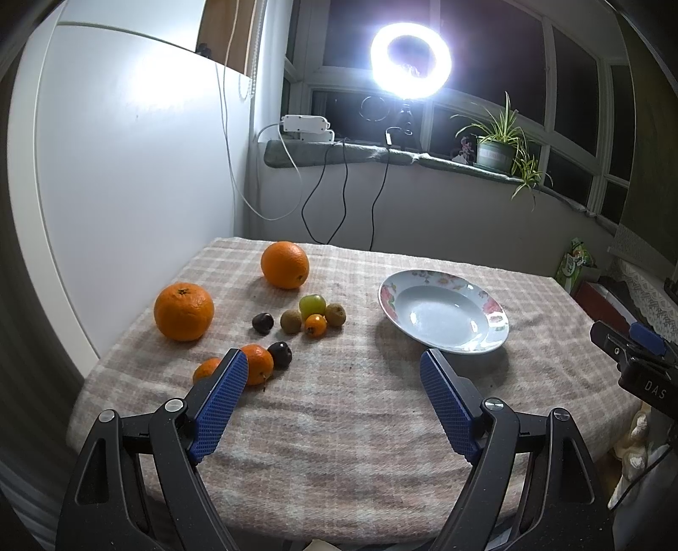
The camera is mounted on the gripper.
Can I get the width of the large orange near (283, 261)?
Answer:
6.9 cm
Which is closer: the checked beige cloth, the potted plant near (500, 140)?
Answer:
the checked beige cloth
